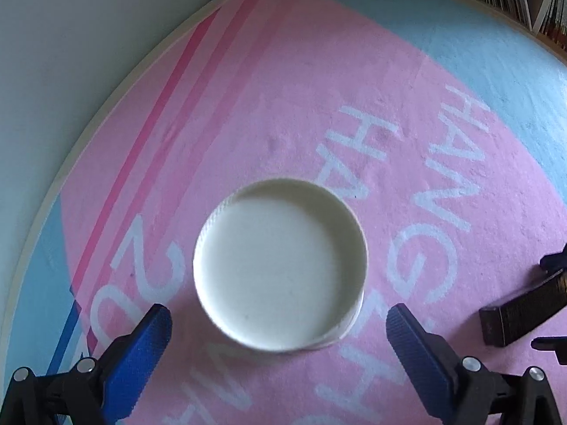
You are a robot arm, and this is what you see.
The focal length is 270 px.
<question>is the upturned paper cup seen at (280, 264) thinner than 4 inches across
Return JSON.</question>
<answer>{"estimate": true}</answer>
